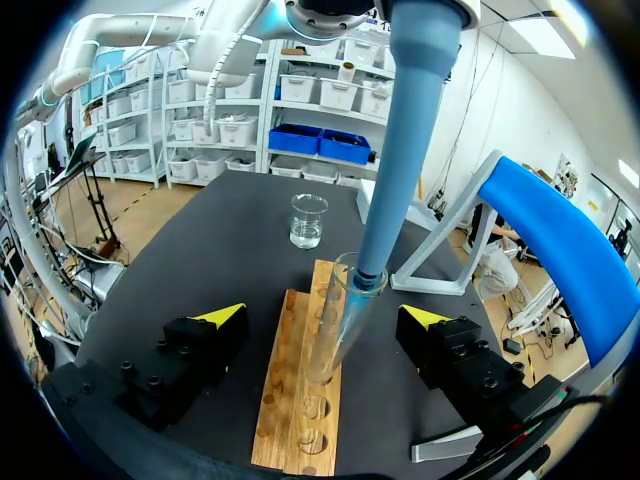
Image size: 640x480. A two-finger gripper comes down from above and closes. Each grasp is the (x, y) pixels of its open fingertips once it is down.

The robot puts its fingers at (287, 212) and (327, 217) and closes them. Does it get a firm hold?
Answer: Yes

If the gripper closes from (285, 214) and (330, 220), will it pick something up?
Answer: Yes

